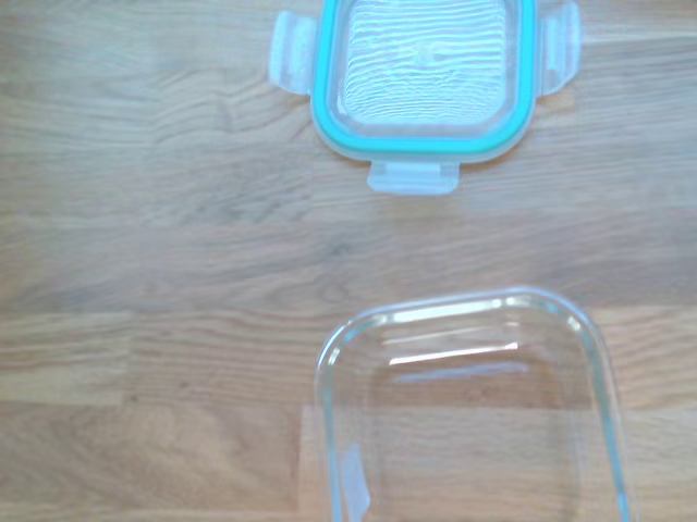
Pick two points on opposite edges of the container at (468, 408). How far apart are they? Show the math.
True size: about 14.9 cm
Edge pixels: (317, 405), (616, 405)
Size in the image = 616 - 317 = 299 px
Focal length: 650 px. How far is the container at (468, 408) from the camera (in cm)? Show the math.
Depth = focal length * true size / size in the image = 650 * 14.9 / 299 = 32.4 cm
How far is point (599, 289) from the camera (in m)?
0.338
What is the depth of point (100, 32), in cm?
43.0
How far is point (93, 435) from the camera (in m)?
0.355
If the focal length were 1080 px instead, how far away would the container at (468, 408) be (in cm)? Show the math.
Depth = focal length * true size / size in the image = 1080 * 14.9 / 299 = 53.8 cm
